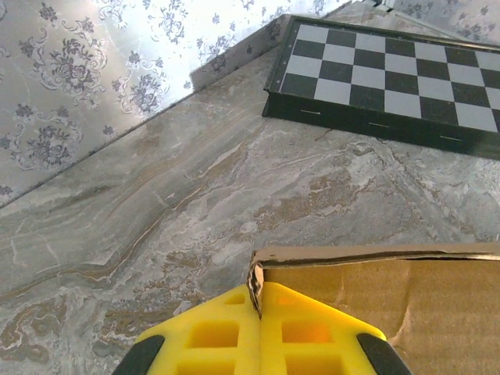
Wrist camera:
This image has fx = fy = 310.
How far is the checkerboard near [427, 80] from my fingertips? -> approximately 389 millimeters
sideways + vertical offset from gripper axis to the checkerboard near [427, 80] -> 208 millimeters to the right, 31 millimeters up
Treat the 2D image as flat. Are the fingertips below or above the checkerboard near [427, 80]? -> below
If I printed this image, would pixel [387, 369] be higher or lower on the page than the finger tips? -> lower
